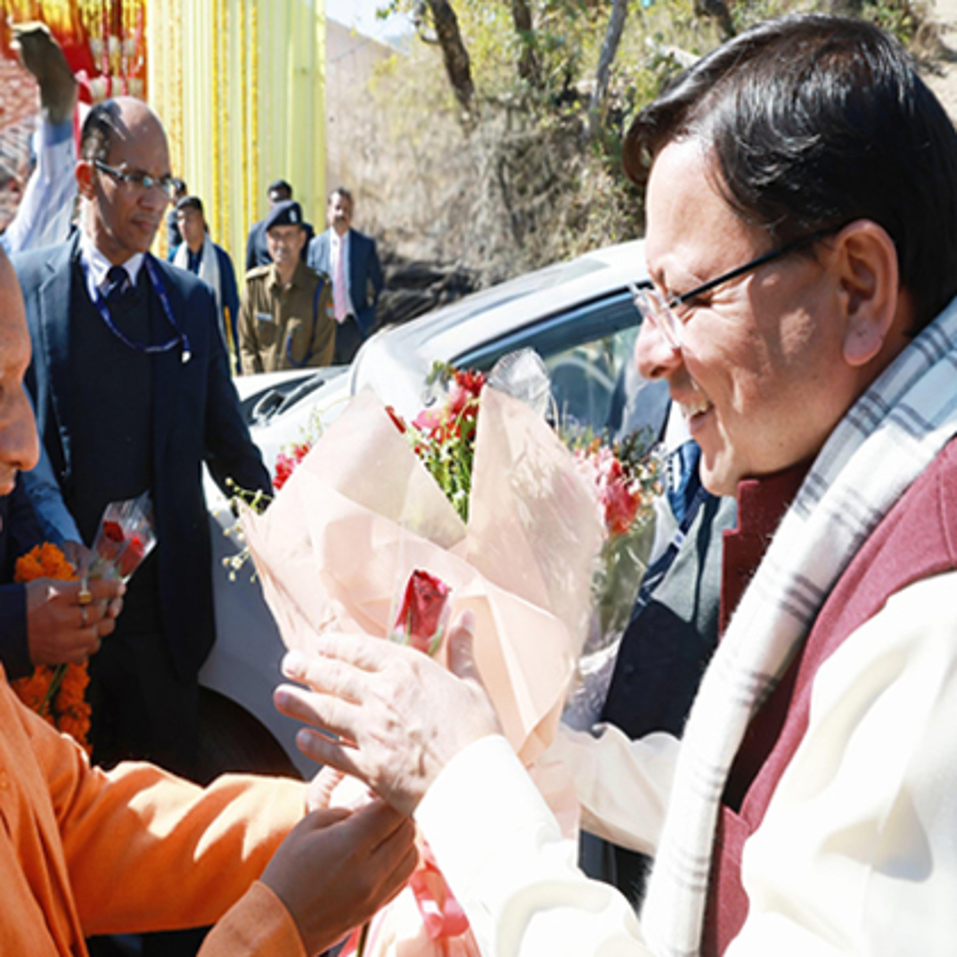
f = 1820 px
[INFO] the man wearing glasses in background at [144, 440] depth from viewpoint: 2.40 m
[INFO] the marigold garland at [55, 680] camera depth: 2.17 m
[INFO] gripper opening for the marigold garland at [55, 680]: 0.09 m
